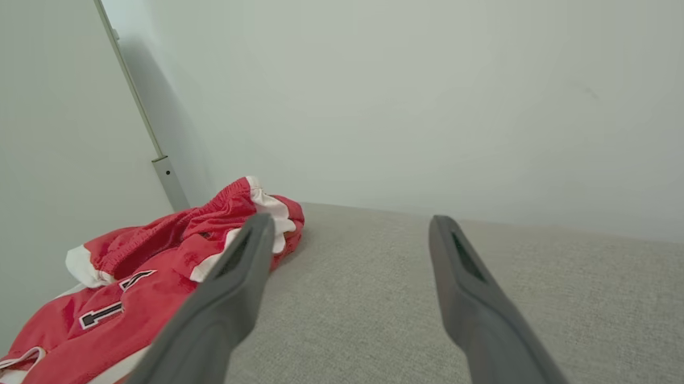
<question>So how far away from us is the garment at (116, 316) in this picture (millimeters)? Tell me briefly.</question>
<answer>The distance between the lens and the garment at (116, 316) is 289 mm.</answer>
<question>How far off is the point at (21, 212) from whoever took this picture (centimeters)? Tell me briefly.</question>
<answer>In camera coordinates, the point at (21, 212) has a depth of 69.0 cm.</answer>
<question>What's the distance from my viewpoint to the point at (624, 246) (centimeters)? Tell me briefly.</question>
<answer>The camera sees the point at (624, 246) at a depth of 30.1 cm.</answer>
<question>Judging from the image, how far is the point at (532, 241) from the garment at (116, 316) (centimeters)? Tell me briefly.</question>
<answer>The estimated distance from the garment at (116, 316) to the point at (532, 241) is 32.8 cm.</answer>
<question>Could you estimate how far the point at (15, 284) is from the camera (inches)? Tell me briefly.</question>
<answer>The camera sees the point at (15, 284) at a depth of 27.4 in.</answer>
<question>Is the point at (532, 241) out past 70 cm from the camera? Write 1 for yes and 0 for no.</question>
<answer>0</answer>
